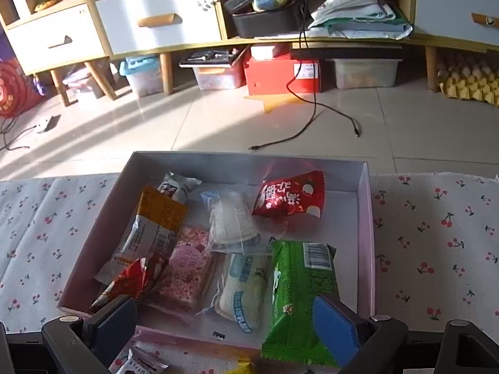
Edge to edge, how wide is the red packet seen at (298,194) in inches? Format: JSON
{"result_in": 1.4}

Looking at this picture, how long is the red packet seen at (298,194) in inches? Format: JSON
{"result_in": 2.5}

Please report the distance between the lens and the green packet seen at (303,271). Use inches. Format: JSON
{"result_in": 10.1}

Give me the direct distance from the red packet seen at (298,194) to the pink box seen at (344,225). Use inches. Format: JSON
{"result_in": 2.2}

